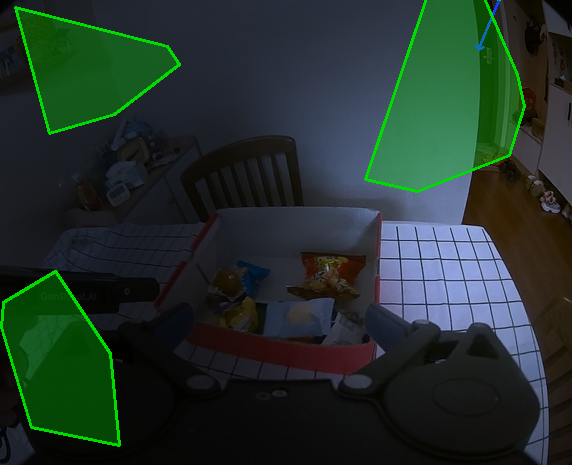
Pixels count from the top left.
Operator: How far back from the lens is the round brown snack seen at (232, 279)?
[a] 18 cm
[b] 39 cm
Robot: [b] 39 cm
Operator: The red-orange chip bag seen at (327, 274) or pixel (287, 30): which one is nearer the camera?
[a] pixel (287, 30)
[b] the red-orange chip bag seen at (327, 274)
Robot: [b] the red-orange chip bag seen at (327, 274)
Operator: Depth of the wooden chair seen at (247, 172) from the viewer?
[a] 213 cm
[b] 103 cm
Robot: [b] 103 cm
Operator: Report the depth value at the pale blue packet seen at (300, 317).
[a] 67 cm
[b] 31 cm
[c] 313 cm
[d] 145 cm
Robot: [b] 31 cm
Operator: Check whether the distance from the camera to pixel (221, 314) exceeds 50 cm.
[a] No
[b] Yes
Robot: [a] No
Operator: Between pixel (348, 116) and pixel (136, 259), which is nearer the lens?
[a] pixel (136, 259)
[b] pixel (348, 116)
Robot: [a] pixel (136, 259)
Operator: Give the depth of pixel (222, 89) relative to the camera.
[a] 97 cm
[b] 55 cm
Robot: [a] 97 cm
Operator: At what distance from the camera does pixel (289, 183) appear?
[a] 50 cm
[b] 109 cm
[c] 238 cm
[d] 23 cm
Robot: [b] 109 cm
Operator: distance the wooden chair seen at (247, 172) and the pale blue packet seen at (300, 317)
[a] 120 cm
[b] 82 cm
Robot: [b] 82 cm
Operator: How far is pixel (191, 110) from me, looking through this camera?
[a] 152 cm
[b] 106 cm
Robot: [b] 106 cm
